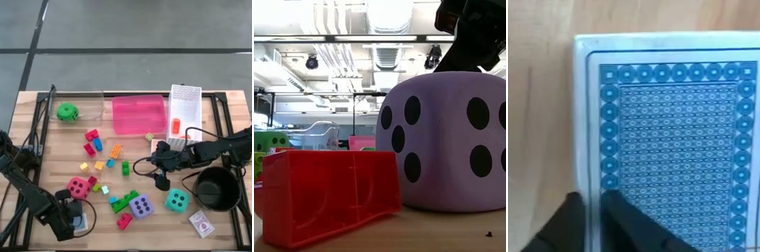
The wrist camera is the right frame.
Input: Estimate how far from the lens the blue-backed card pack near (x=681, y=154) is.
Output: About 5 in.
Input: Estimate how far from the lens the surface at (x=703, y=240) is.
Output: About 5 in.
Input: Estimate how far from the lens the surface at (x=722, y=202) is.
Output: About 5 in.
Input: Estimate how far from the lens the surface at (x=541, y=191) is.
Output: About 4 in.
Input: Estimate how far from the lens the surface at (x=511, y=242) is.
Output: About 4 in.
